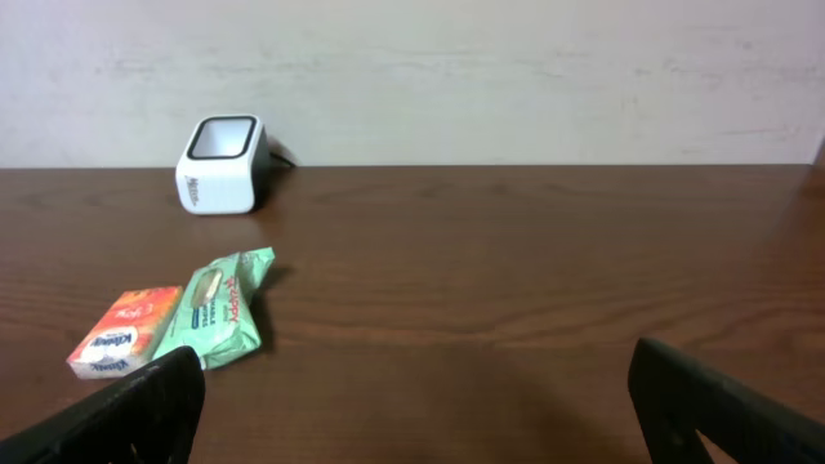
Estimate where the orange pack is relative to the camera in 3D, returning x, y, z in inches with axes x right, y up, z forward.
[-7.8, -3.2, 11.0]
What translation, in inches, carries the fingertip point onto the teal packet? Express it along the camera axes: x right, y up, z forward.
[-5.4, -1.2, 7.7]
